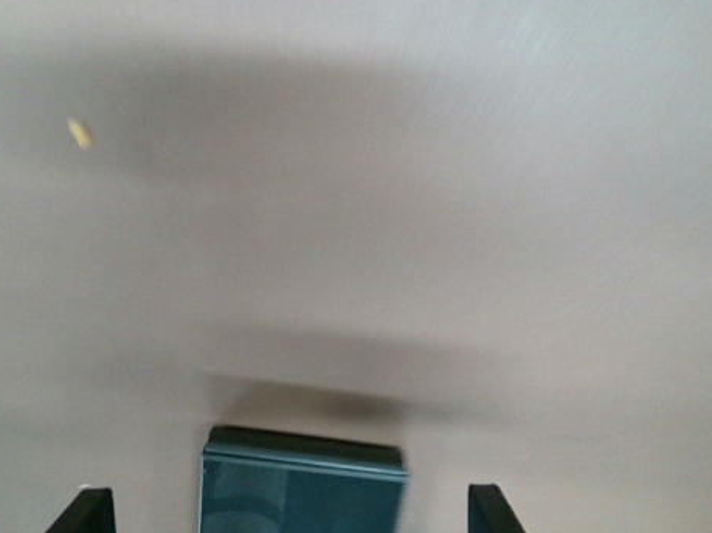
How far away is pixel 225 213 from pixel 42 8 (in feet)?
0.269

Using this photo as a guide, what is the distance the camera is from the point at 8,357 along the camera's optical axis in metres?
0.214

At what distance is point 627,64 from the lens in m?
0.183

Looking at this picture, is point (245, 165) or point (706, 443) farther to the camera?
point (706, 443)

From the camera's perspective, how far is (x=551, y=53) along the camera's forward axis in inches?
7.16

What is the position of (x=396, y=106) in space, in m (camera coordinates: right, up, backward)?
(0.012, 0.049, -0.187)

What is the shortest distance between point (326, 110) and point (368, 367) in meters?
0.090

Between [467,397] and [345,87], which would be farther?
[467,397]

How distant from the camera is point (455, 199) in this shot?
0.196 metres

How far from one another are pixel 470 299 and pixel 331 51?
0.092 m

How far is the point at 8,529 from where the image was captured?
237mm

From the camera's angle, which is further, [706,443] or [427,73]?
[706,443]

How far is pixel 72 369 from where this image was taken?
0.215 meters

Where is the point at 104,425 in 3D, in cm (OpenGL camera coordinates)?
(-9.6, -6.0, -22.2)

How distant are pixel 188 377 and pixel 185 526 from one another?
68 mm

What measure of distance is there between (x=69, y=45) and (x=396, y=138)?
10.5 cm

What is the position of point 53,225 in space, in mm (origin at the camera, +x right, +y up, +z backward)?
(-102, 14, -199)

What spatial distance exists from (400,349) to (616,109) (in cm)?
10.3

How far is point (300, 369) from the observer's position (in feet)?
0.704

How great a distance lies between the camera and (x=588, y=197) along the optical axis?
0.640 ft

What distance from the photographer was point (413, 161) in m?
0.192
